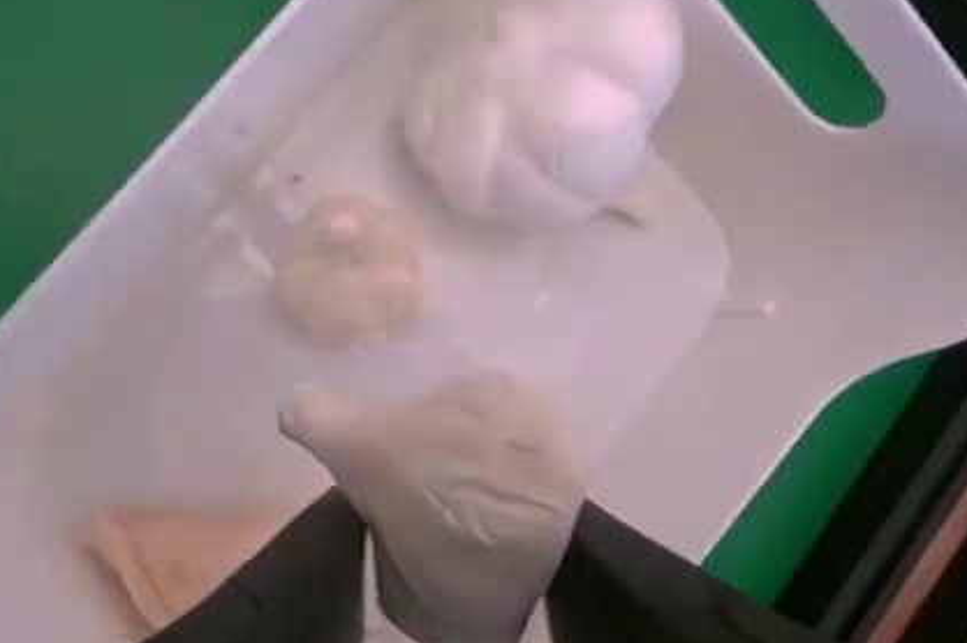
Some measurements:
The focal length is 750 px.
[request] What's the left-right separation from the fingertips to the narrower white bin at (850, 223) in millimeters? No need to be exact. Format: JSON Count left as positive.
[reply] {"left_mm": -95}
[request] Which way is the white garlic bulb at (454, 500) from the fingertips, left or right, and how far in millimeters? No need to be exact. Format: JSON Positive means left.
[reply] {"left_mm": 3}
[request] What is the distance between the camera and the narrower white bin at (850, 223) in millimeters? No need to be exact. Format: JSON
[reply] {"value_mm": 169}
